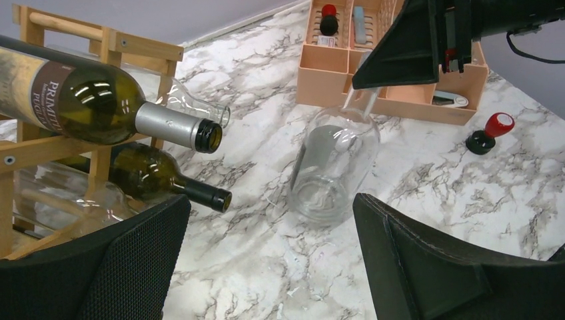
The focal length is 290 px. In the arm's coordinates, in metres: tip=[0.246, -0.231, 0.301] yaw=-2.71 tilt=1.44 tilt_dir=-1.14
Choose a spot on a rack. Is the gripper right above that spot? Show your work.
Rack: pixel (118, 47)
Where the gripper would land: (272, 291)
Error right in the image ≈ -0.162 m
Error up in the image ≈ 0.197 m
Image right, in the arm's axes = (cos(yaw), sin(yaw)) = (cos(-2.71), sin(-2.71)) = (-0.908, -0.418)
Image up, in the arm's axes = (-sin(yaw), cos(yaw)) = (0.418, -0.908)
Move = error right * image right + error up * image up = -0.162 * (-0.908, -0.418) + 0.197 * (0.418, -0.908) = (0.229, -0.111) m
New position = tip + move = (0.246, -0.231) + (0.229, -0.111) = (0.475, -0.342) m
Distance to move = sqrt(0.229^2 + (-0.111)^2) = 0.254 m
Lined up (within 0.02 m)? 0.254 >= 0.02, so no
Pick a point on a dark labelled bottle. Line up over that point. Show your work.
Dark labelled bottle: pixel (67, 93)
Where the gripper would land: (272, 291)
Error right in the image ≈ -0.166 m
Error up in the image ≈ 0.107 m
Image right, in the arm's axes = (cos(yaw), sin(yaw)) = (cos(-2.71), sin(-2.71)) = (-0.908, -0.418)
Image up, in the arm's axes = (-sin(yaw), cos(yaw)) = (0.418, -0.908)
Move = error right * image right + error up * image up = -0.166 * (-0.908, -0.418) + 0.107 * (0.418, -0.908) = (0.195, -0.028) m
New position = tip + move = (0.246, -0.231) + (0.195, -0.028) = (0.441, -0.259) m
Distance to move = sqrt(0.195^2 + (-0.028)^2) = 0.197 m
Lined up already (within 0.02 m)? 0.197 >= 0.02, so no
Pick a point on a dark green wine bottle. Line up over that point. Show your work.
Dark green wine bottle: pixel (146, 175)
Where the gripper would land: (272, 291)
Error right in the image ≈ -0.162 m
Error up in the image ≈ 0.120 m
Image right, in the arm's axes = (cos(yaw), sin(yaw)) = (cos(-2.71), sin(-2.71)) = (-0.908, -0.418)
Image up, in the arm's axes = (-sin(yaw), cos(yaw)) = (0.418, -0.908)
Move = error right * image right + error up * image up = -0.162 * (-0.908, -0.418) + 0.120 * (0.418, -0.908) = (0.197, -0.041) m
New position = tip + move = (0.246, -0.231) + (0.197, -0.041) = (0.443, -0.272) m
Distance to move = sqrt(0.197^2 + (-0.041)^2) = 0.201 m
Lined up already (within 0.02 m)? 0.201 >= 0.02, so no
